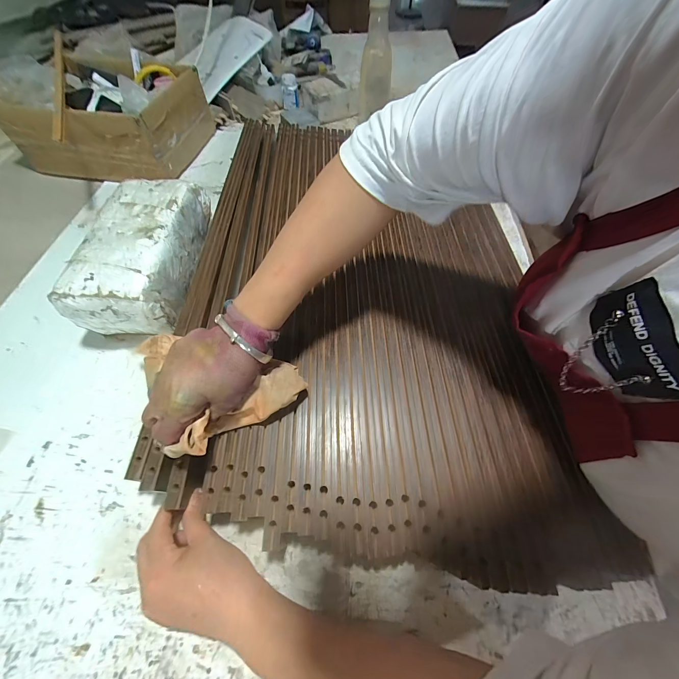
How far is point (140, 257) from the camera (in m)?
0.362
